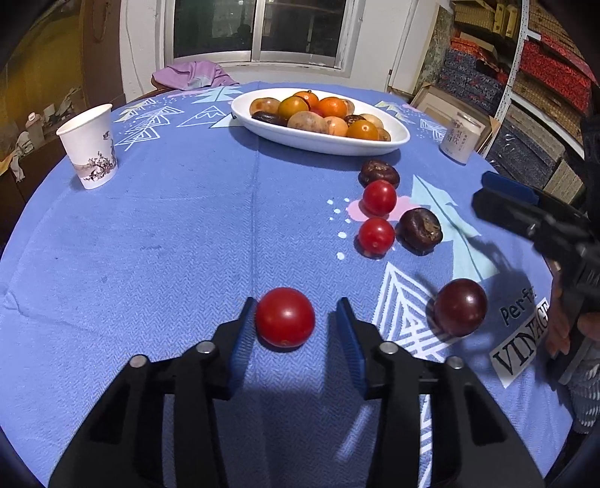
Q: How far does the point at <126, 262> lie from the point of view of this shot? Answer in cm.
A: 13.4
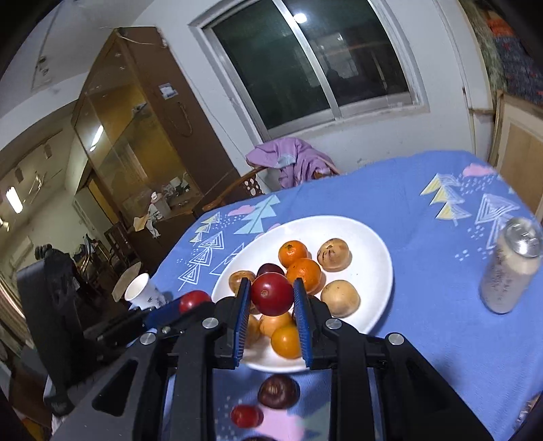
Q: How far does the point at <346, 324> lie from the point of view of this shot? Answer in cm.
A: 7.8
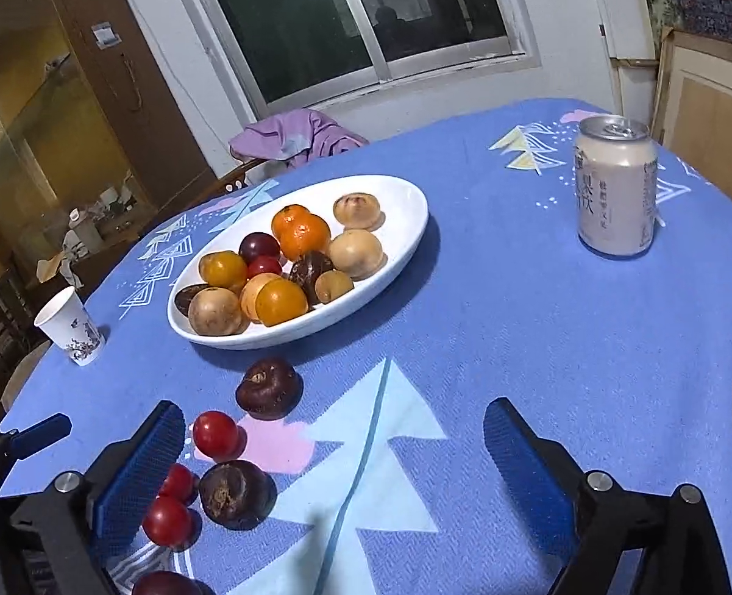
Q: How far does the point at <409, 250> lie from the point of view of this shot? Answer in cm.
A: 25.9
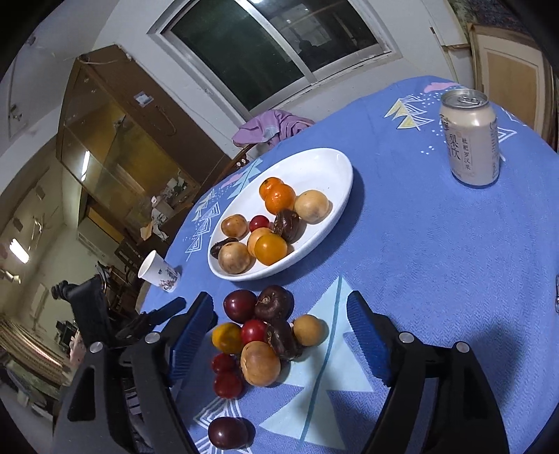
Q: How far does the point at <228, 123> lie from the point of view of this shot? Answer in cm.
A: 130.7
